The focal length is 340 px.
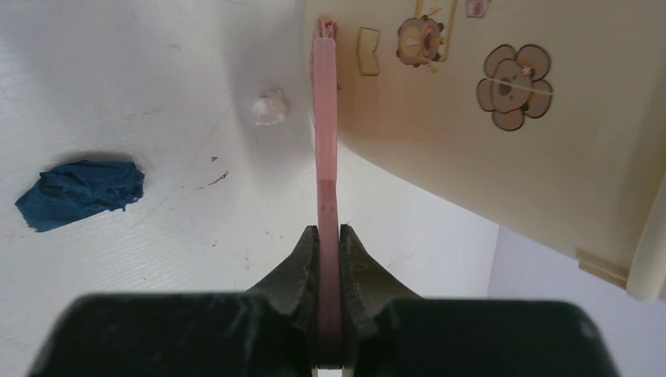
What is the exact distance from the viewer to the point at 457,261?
1.816 feet

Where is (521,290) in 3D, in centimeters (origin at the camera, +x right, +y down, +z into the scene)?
(35.5, 19.0, 62.0)

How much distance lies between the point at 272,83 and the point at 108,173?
0.125 m

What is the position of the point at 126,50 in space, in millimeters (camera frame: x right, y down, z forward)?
(-117, -79, 192)

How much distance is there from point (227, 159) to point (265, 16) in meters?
0.103

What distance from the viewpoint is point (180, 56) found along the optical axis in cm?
20.9

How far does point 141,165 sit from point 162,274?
8.6 cm

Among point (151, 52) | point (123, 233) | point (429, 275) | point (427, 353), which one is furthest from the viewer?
point (429, 275)

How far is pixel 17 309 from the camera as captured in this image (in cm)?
20.3

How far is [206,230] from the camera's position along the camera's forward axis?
0.260 meters

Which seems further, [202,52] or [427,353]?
[202,52]

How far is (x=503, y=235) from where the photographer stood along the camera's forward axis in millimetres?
623

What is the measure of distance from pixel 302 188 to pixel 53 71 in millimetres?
185

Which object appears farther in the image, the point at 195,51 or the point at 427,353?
the point at 195,51

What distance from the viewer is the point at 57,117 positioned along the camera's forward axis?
18.4 cm

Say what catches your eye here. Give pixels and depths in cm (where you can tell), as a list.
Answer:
- pink brush (325, 133)
- white scrap (271, 106): 25.7 cm

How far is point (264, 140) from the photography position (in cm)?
26.4

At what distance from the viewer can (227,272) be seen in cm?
28.5
